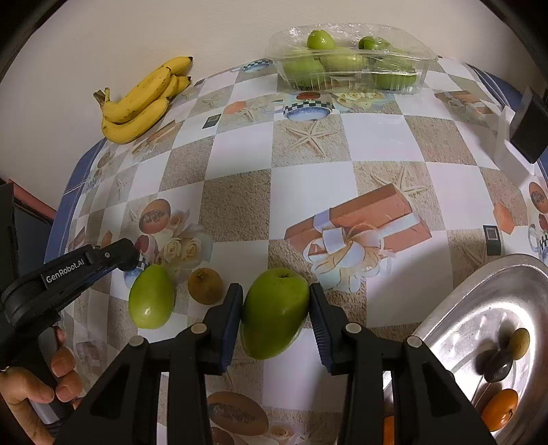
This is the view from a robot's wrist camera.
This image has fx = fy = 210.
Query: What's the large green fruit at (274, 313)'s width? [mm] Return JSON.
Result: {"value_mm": 33}
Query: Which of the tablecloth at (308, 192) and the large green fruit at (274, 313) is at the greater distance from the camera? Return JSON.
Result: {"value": "tablecloth"}
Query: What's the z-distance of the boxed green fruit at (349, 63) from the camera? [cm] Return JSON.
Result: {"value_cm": 14.5}
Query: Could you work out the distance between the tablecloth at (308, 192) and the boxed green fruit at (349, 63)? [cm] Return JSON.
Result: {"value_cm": 14.6}
